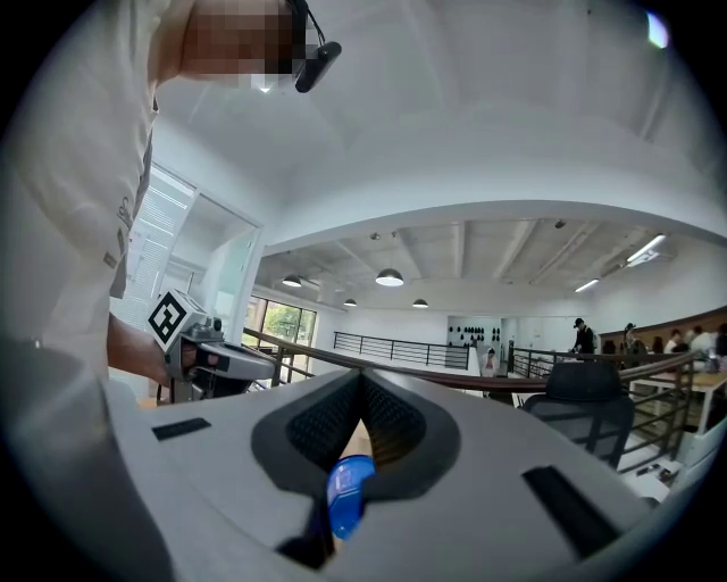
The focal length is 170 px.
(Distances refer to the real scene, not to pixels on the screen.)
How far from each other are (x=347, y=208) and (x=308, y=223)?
1.774ft

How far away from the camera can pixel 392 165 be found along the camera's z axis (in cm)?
153.6

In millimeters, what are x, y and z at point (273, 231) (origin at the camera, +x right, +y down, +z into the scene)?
(-1325, -809, 2226)

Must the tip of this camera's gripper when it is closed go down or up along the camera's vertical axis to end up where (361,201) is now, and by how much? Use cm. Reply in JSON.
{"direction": "up", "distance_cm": 88.4}

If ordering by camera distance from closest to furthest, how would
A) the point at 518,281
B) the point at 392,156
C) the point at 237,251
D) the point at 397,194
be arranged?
1. the point at 397,194
2. the point at 392,156
3. the point at 237,251
4. the point at 518,281

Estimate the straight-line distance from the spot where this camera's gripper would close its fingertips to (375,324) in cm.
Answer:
725.8

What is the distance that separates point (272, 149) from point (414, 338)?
6.866 meters

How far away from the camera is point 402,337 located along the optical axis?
658.2cm

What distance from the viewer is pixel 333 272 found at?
632.3cm

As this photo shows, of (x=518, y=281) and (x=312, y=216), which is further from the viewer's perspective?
(x=518, y=281)

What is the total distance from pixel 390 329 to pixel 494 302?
13.703ft

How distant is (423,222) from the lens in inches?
53.42

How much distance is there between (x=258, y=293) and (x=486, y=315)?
7833 millimetres

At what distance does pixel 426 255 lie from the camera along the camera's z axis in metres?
4.904

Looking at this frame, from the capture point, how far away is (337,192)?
179.5 centimetres

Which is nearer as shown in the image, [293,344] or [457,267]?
[293,344]

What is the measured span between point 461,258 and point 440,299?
6.864ft

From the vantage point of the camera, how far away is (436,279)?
21.232ft

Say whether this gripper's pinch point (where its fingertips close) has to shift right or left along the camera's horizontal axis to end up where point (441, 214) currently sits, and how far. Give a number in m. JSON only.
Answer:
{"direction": "right", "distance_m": 0.609}

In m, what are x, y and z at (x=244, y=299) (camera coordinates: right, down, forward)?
(-1.506, 0.152, 1.880)

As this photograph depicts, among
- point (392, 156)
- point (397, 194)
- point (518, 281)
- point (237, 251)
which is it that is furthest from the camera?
point (518, 281)

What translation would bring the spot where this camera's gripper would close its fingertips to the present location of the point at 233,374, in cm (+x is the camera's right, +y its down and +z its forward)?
(-14.3, 4.6, 4.7)

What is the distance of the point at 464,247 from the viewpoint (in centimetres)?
419.8

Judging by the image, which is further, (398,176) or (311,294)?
(311,294)

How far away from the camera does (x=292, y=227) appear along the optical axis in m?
2.013

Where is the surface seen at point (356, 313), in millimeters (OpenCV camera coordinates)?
(-410, 1174, 7698)

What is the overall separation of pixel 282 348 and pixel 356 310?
20.147 ft
